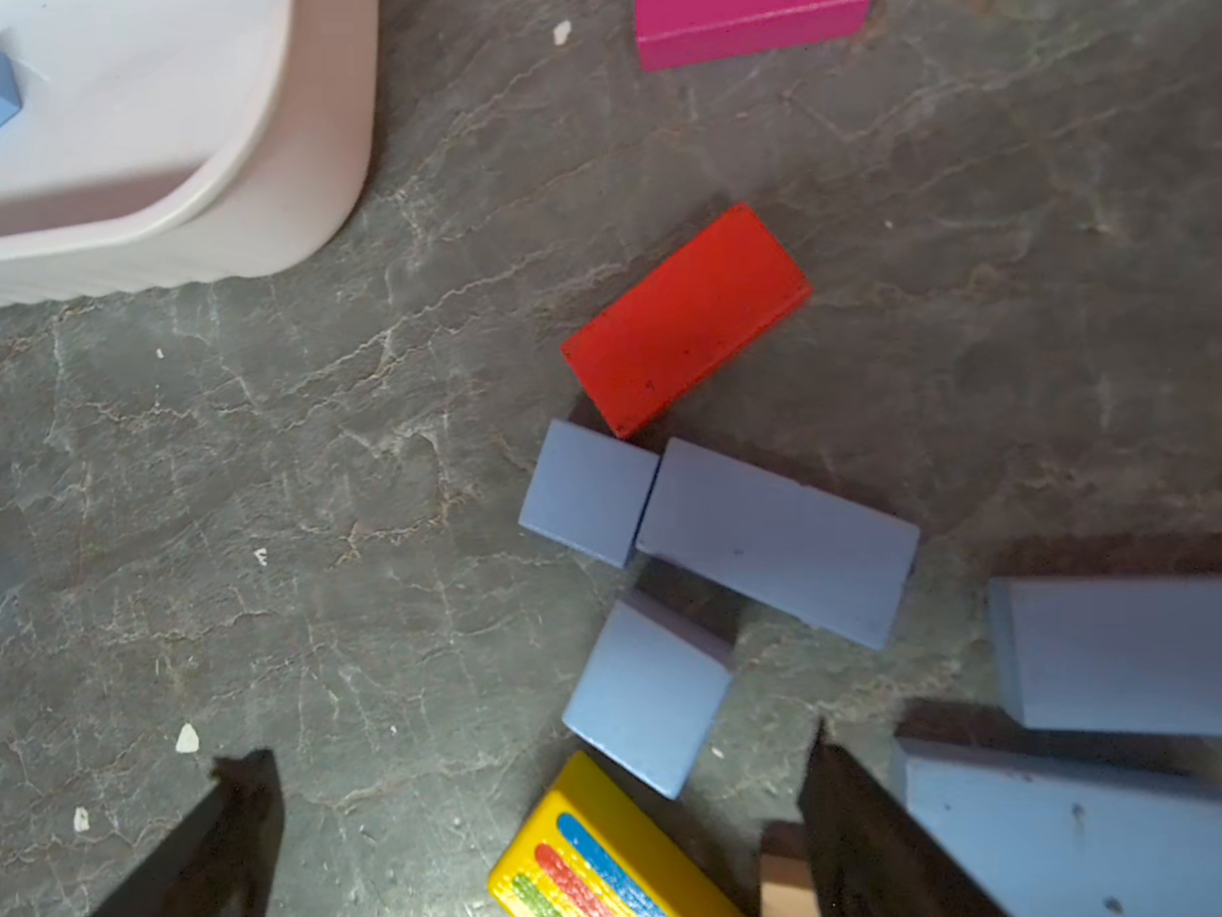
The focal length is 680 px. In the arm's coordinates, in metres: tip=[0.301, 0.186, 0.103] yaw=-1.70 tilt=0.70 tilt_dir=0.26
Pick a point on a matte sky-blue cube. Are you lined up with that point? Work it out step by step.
Matte sky-blue cube: pixel (657, 676)
Where the gripper would land, going straight down: (623, 697)
Gap right in the image ≈ 0.007 m
Gap up in the image ≈ 0.005 m
Image right, in the arm's axes = (cos(yaw), sin(yaw)) = (cos(-1.70), sin(-1.70)) = (-0.129, -0.992)
Image up, in the arm's axes = (-sin(yaw), cos(yaw)) = (0.992, -0.129)
Move = gap right × image right + gap up × image up = 0.007 × (-0.129, -0.992) + 0.005 × (0.992, -0.129) = (0.004, -0.008) m
Goal = tip + move = (0.301, 0.186) + (0.004, -0.008) = (0.305, 0.178) m
Distance to move = √(0.004² + (-0.008)²) = 0.009 m
Lined up (within 0.02 m)? 0.009 < 0.02, so yes
